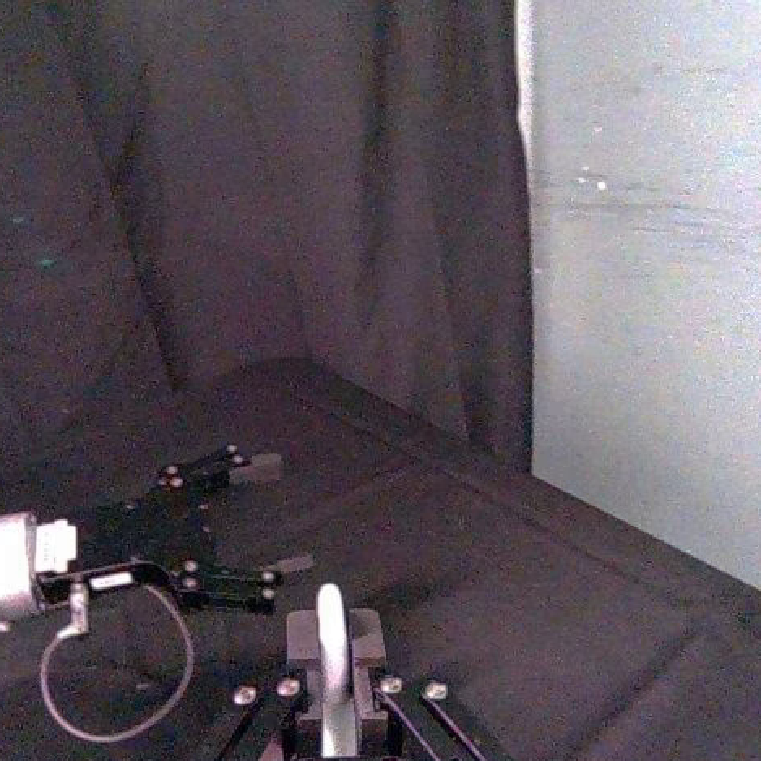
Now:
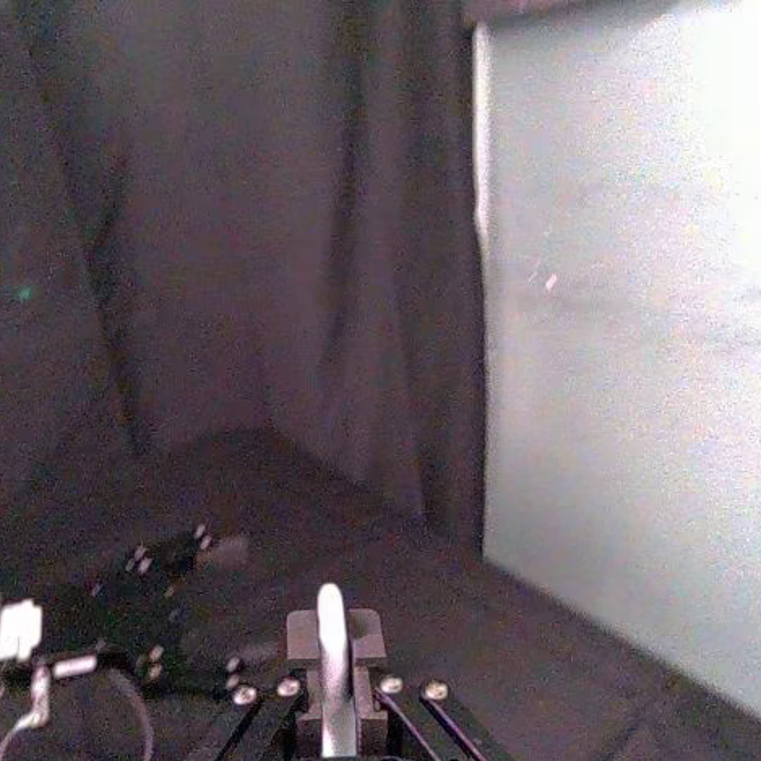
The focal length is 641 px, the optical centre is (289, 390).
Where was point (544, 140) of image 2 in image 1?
[594, 24]
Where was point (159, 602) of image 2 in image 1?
[193, 517]
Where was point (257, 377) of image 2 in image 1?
[290, 302]
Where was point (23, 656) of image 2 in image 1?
[60, 570]
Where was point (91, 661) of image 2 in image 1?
[126, 576]
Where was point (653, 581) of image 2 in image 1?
[708, 497]
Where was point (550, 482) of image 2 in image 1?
[599, 400]
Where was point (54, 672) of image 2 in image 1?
[91, 586]
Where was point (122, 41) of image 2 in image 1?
out of view
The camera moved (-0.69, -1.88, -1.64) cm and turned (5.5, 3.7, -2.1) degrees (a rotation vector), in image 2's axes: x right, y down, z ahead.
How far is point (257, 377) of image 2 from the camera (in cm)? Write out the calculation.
Match in image 1: (290, 302)
Lens distortion: small
Corrected for the turn = (290, 302) rotated by (-5.5, -3.7, 2.1) degrees = (251, 363)
Disparity in y = 363 - 377 = -14 px
Pixels from centre = 363 - 390 = -27 px
Depth = (focal length * move down - pixels from centre * move ahead) / disparity = (641 * (-1.88) - (-27) * (-1.64)) / (-14) = (-1205.08 - 44.28) / (-14) = -1249.36 / (-14) = 89.2 cm
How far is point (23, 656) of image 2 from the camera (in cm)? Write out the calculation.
Match in image 1: (60, 570)
Lens distortion: small
Corrected for the turn = (60, 570) rotated by (-5.5, -3.7, 2.1) degrees = (-4, 634)
Disparity in x = -4 - 23 = -27 px
Pixels from centre = -4 - 289 = -293 px
Depth = (focal length * move right - pixels from centre * move ahead) / disparity = (641 * (-0.69) - (-293) * (-1.64)) / (-27) = (-442.29 - 480.52) / (-27) = -922.81 / (-27) = 34.2 cm
